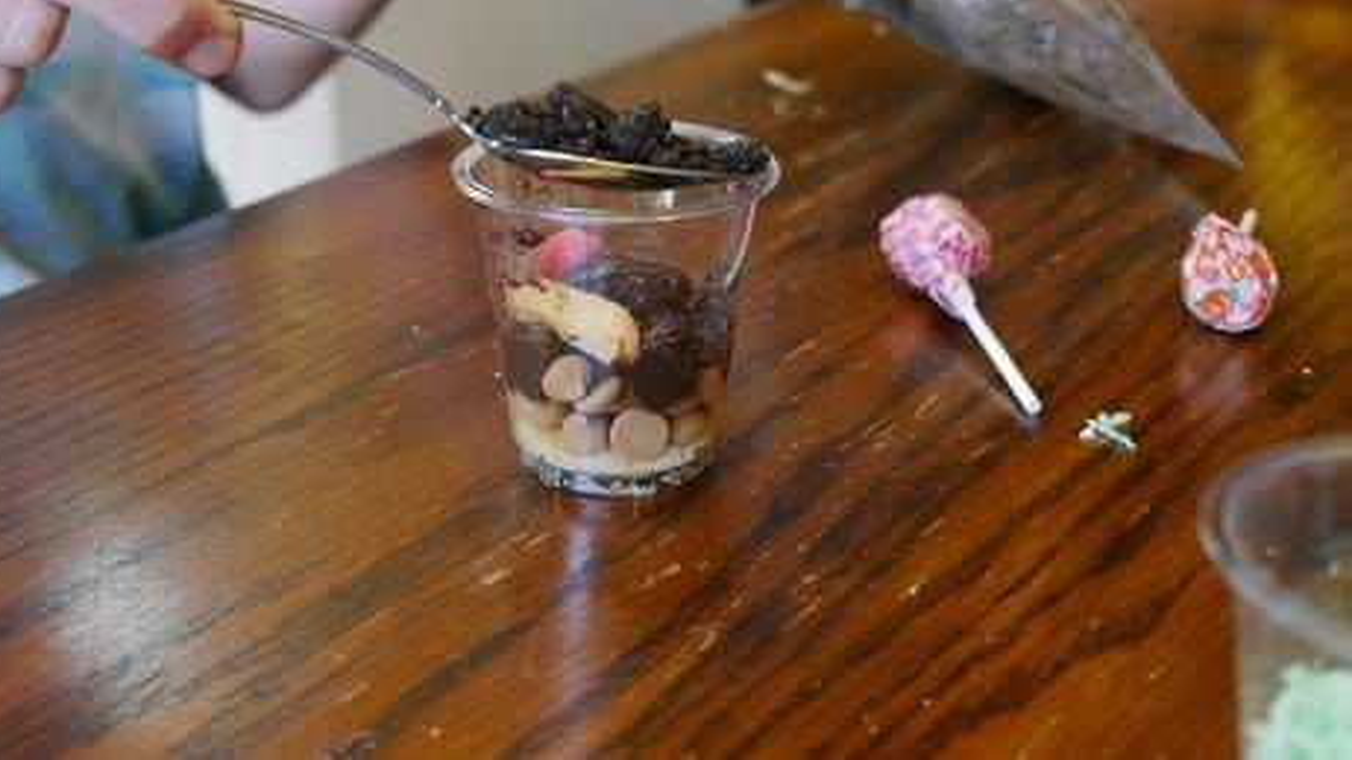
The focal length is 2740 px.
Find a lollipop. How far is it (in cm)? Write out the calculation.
Position in the image: (948, 274)
Edge pixels: (910, 201), (1036, 415)
Apparent size = √((1036 - 910)² + (415 - 201)²) = 248 px
Real size ≈ 6.4 cm
Depth = focal length × real size / apparent size = 2740 × 6.4 / 248 = 70.7 cm
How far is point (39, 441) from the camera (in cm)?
64.4
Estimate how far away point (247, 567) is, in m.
0.590
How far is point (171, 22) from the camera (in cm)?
64.4
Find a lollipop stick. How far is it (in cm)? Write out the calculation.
Position in the image: (1001, 362)
Edge pixels: (963, 303), (1039, 415)
Apparent size = √((1039 - 963)² + (415 - 303)²) = 135 px
Real size ≈ 3.3 cm
Depth = focal length × real size / apparent size = 2740 × 3.3 / 135 = 67.0 cm
